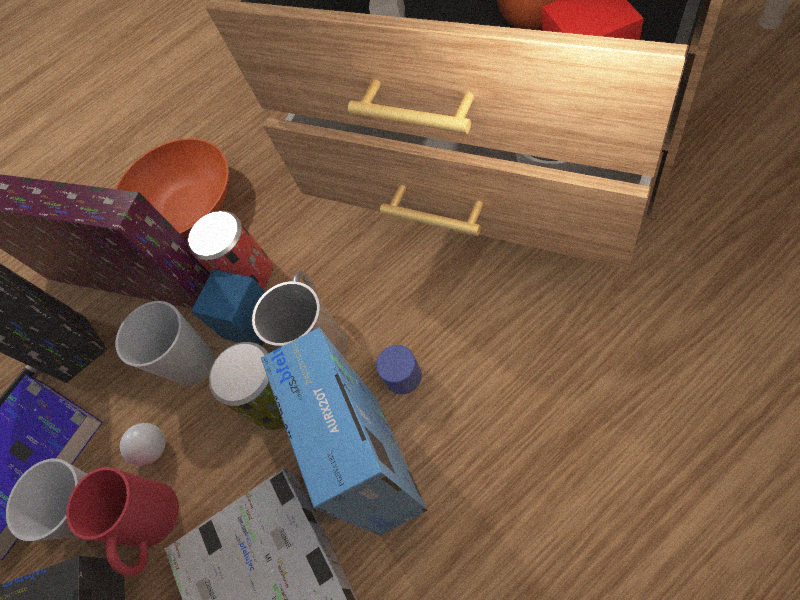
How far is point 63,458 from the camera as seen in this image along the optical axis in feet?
2.409

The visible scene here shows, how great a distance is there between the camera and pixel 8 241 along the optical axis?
2.579 feet

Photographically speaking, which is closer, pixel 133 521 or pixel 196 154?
pixel 133 521

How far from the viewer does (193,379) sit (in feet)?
2.456

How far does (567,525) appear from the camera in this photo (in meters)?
0.594

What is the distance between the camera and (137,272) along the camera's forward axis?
74.5 cm

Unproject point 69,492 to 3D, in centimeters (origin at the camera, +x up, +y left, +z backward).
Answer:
(-23.6, 40.6, -70.9)

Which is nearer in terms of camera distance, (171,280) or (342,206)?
(171,280)

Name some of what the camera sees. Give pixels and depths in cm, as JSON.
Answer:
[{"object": "box", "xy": [341, 437], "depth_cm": 46.4}, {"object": "mug", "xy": [295, 315], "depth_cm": 73.2}]

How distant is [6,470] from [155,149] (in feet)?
1.656

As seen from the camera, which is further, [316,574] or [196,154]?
[196,154]

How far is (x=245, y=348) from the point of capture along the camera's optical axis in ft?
2.111

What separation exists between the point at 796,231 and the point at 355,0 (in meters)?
0.578

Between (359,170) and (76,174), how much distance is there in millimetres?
672

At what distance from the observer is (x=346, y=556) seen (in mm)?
626

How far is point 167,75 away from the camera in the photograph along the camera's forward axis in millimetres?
1083

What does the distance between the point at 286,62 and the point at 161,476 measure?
0.513 meters

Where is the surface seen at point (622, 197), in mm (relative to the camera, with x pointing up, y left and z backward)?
(84, -182, -472)
